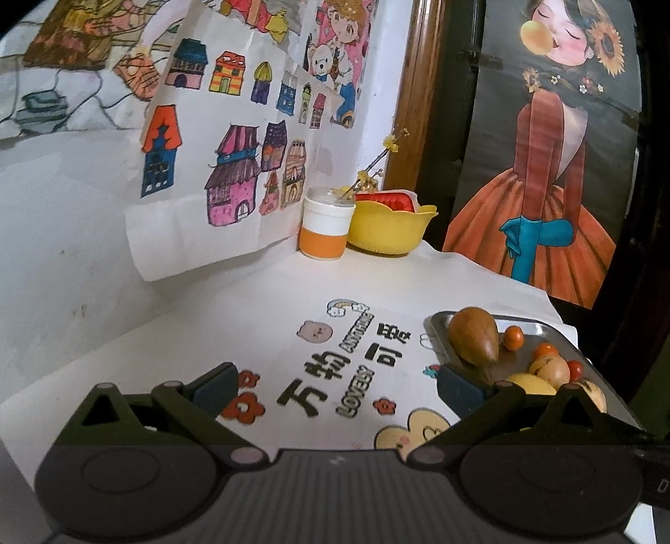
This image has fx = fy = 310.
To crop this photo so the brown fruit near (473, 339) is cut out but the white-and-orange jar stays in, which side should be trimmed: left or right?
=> Right.
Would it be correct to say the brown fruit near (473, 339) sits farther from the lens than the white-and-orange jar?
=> No.
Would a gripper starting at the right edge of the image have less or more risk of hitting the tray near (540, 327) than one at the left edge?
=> More.
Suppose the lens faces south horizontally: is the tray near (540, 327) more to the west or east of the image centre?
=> West.
